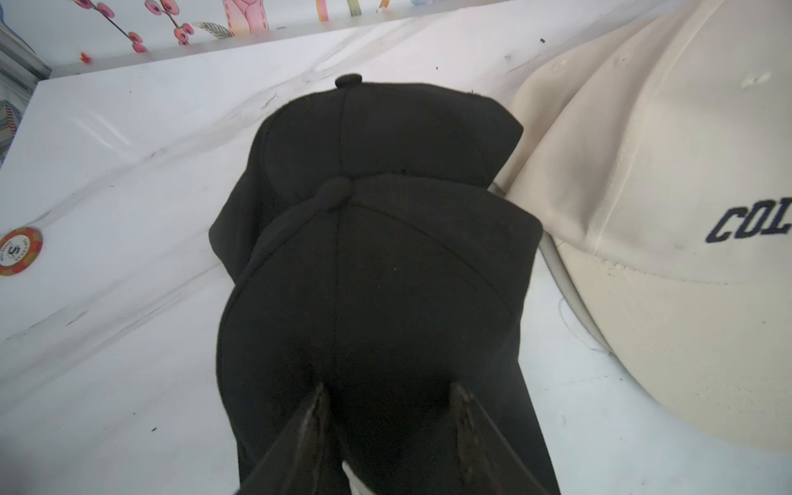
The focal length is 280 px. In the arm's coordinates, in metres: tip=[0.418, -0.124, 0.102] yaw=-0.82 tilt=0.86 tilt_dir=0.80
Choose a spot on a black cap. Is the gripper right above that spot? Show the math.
Black cap: pixel (375, 213)
Spot straight below the gripper: (401, 381)
Offset right in the image ~ -0.004 m
Offset up in the image ~ 0.057 m
Image right, in the arm's axes = (cos(yaw), sin(yaw)) = (cos(-0.82), sin(-0.82)) = (0.682, -0.731)
Image up, in the arm's axes = (-sin(yaw), cos(yaw)) = (0.731, 0.682)
Move = offset right * image right + offset up * image up = -0.004 * (0.682, -0.731) + 0.057 * (0.731, 0.682) = (0.039, 0.042) m
Target = tip + move = (0.418, -0.124) + (0.039, 0.042) = (0.457, -0.082) m
Distance to move = sqrt(0.039**2 + 0.042**2) = 0.057 m
Lined up (within 0.02 m)? 0.057 >= 0.02, so no
